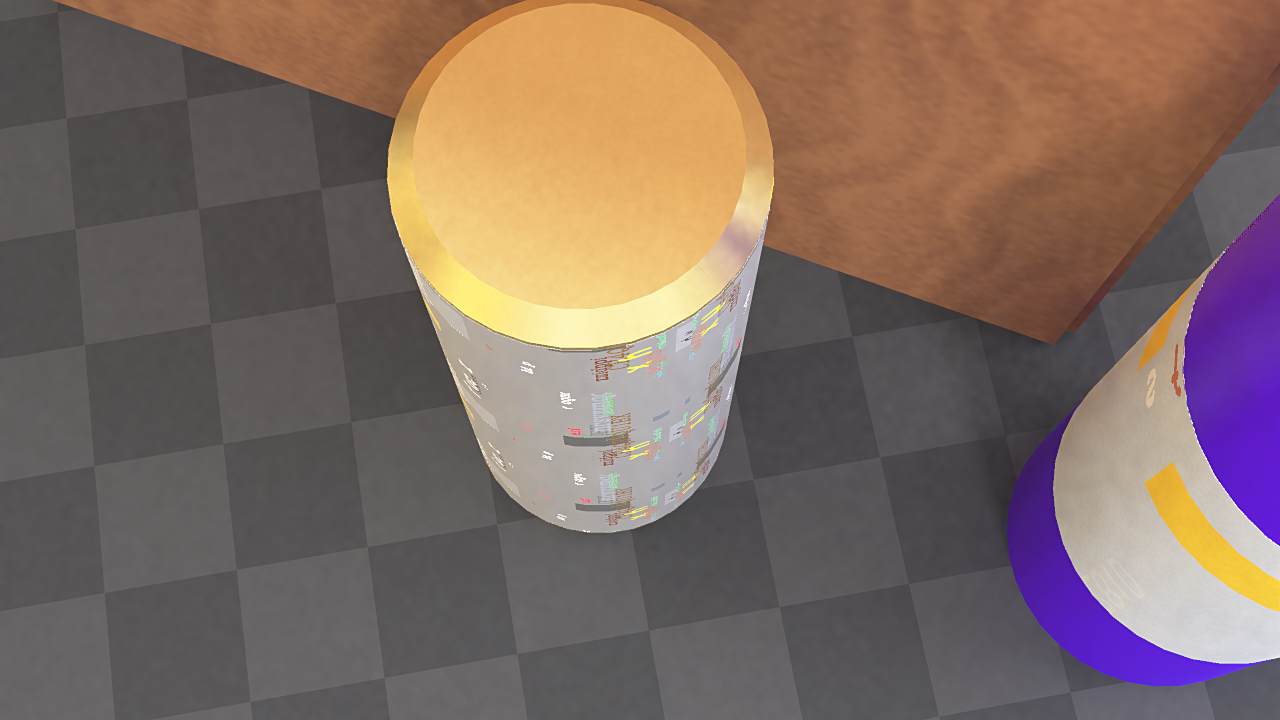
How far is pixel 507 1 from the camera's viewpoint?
29.4 cm

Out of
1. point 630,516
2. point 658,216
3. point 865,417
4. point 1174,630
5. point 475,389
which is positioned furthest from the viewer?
point 865,417

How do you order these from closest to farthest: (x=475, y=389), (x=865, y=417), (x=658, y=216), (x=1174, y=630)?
(x=658, y=216), (x=475, y=389), (x=1174, y=630), (x=865, y=417)

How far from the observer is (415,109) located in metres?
0.221

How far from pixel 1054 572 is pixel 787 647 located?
57 mm

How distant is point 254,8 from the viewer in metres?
0.338

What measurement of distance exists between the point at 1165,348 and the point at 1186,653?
0.247 ft

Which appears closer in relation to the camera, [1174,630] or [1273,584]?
[1273,584]

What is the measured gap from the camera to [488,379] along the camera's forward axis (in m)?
0.243

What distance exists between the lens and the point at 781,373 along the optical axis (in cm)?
34.9

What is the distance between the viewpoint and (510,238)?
0.214 meters

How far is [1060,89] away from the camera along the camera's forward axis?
0.254m

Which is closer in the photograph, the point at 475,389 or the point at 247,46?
the point at 475,389

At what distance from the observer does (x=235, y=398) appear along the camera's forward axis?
13.67 inches

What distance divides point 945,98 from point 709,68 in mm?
63

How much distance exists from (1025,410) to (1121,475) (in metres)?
0.088

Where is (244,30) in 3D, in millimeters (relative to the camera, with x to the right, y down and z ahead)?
(-86, -71, 351)

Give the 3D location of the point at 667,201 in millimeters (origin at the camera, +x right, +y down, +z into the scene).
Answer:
(4, -21, 216)

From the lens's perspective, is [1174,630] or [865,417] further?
[865,417]

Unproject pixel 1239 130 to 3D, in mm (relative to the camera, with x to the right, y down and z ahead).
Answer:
(94, -36, 254)

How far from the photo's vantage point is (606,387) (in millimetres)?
232

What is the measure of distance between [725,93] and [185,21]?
0.182m

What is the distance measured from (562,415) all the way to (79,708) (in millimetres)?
144
